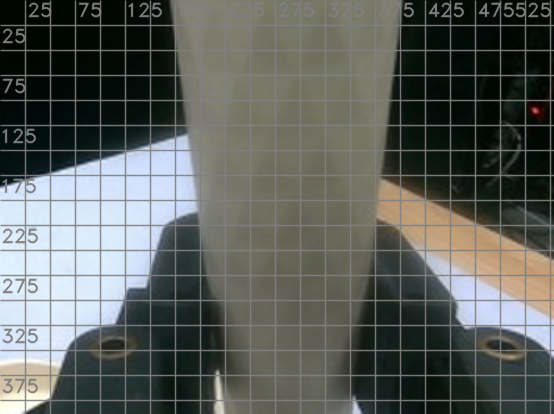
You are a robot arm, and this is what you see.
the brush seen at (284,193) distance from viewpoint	6.6 cm
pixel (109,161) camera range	46.3 cm
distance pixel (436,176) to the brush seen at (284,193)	151.6 cm
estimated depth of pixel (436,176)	152.2 cm
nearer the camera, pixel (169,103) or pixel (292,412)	Pixel (292,412)
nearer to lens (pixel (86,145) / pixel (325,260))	Pixel (325,260)
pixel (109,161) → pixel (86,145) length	74.8 cm
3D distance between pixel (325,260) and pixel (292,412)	2.8 cm
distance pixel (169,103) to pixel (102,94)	19.6 cm
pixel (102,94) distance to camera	114.0 cm
